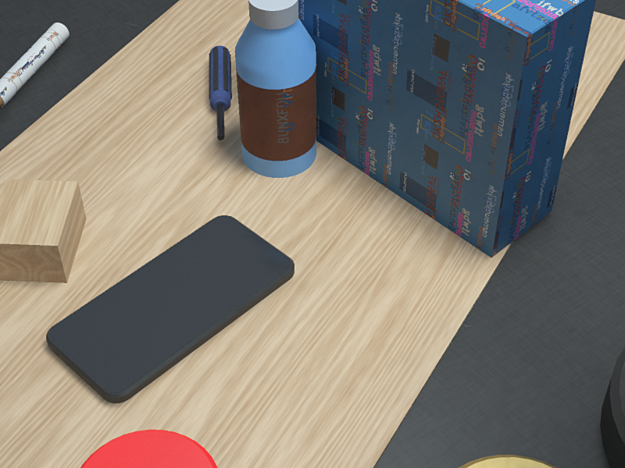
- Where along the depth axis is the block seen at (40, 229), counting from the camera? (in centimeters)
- It's 63.0 centimeters away.
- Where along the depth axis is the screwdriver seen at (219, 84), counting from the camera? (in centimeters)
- It's 75.7 centimeters away.
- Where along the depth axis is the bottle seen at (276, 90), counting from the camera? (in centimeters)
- It's 65.8 centimeters away.
